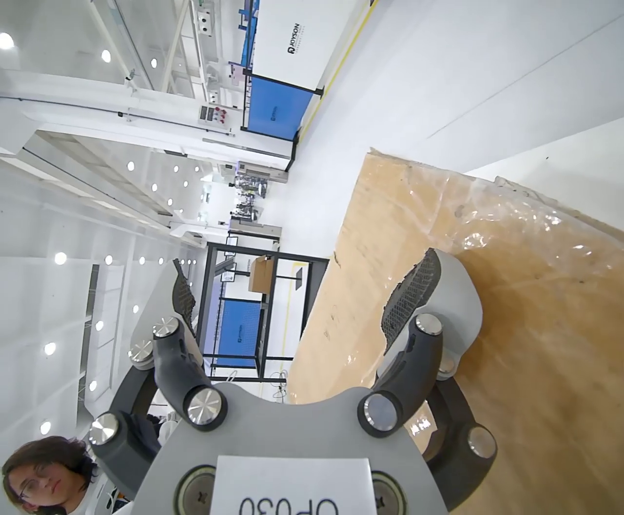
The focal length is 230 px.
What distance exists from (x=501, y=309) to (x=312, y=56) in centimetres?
340.3

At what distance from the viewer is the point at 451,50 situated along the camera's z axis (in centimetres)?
107.9

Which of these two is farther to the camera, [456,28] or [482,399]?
[456,28]

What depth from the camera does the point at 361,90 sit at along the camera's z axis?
209.1 centimetres

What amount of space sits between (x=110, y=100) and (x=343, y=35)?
3.320m

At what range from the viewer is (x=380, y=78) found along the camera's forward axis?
1.771 m

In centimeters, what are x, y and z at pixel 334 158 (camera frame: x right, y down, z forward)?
(42.3, -106.1, 261.8)

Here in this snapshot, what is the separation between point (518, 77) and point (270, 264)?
4.708 ft

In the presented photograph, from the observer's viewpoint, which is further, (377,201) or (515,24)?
(515,24)

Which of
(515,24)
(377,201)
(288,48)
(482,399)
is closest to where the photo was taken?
(482,399)

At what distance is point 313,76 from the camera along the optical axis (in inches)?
113.99

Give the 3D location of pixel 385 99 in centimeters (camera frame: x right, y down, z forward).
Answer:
(67.1, -114.5, 168.5)

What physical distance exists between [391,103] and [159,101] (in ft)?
11.549

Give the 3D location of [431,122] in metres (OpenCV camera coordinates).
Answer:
(0.738, -0.707, 1.208)

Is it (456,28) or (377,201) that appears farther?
(456,28)

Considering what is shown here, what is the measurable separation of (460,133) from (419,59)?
683mm

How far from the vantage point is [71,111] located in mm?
3177

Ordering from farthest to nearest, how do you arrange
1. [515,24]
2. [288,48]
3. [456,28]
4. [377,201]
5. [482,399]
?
[288,48] > [456,28] > [515,24] > [377,201] > [482,399]

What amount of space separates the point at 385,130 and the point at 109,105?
154.09 inches

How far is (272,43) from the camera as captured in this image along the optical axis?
2.507m

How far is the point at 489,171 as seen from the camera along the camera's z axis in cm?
23.7

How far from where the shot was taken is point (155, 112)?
136.17 inches

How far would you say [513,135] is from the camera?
0.783 meters
